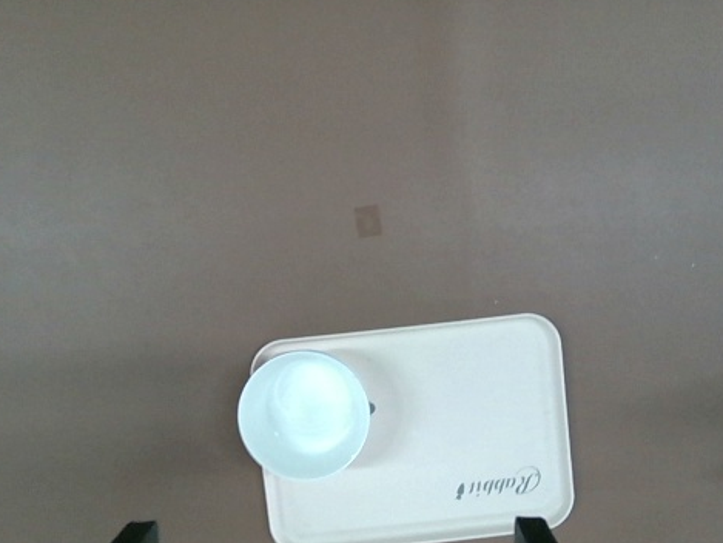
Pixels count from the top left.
The distance between the lens and point <430, 491> is 0.587 m.
As the crow flies, point <79, 131> to point <430, 491> is 0.495 m.
The camera is separated from point <595, 39> by 0.583 m.
The distance between the lens and point <438, 84> is 0.586 m.
Point <79, 131> appears at a camera distance of 0.593 m.
Seen from the camera, point <646, 483> lies at a depth of 0.585 m.
The 3D distance between point <595, 39> and point <0, 469> comes to 0.728 m.
As the crow flies, point <646, 483> to point <63, 136> is 0.674 m.
